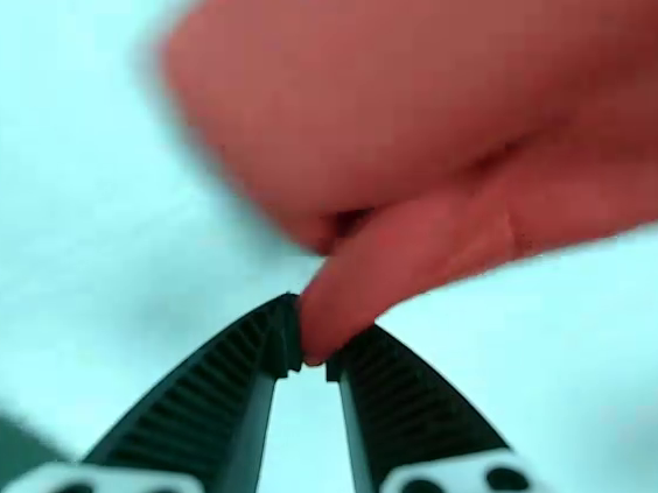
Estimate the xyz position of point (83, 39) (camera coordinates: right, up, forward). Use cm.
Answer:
(-4.9, 4.1, 10.5)

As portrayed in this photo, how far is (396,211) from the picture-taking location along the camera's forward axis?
0.12 meters

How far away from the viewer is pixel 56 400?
0.510ft

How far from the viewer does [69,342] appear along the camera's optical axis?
14.4cm

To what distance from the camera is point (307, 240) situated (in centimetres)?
13.0

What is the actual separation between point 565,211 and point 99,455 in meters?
0.11

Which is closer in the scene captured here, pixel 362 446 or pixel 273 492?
pixel 362 446

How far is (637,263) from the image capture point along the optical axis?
0.14 metres

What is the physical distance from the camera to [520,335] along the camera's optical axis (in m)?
0.14

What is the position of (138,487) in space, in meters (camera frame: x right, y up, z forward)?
(-0.026, -0.033, 0.073)

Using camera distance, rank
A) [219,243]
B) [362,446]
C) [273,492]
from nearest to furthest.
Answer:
1. [362,446]
2. [219,243]
3. [273,492]

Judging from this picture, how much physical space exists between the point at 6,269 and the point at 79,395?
44mm

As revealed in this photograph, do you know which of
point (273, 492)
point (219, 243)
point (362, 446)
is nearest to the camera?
point (362, 446)

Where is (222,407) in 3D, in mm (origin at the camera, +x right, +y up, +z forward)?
(-19, -28, 94)

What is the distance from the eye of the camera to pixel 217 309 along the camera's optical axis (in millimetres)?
139

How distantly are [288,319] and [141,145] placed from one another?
0.05 meters

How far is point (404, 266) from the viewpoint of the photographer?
0.400 feet

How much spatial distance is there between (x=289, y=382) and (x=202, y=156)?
71mm

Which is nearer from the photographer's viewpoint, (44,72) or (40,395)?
(44,72)

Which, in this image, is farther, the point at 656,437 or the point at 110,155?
the point at 656,437

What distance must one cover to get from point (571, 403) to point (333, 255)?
3.45 inches

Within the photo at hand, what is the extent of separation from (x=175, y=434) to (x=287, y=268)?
0.05m

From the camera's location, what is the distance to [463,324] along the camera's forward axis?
142 millimetres
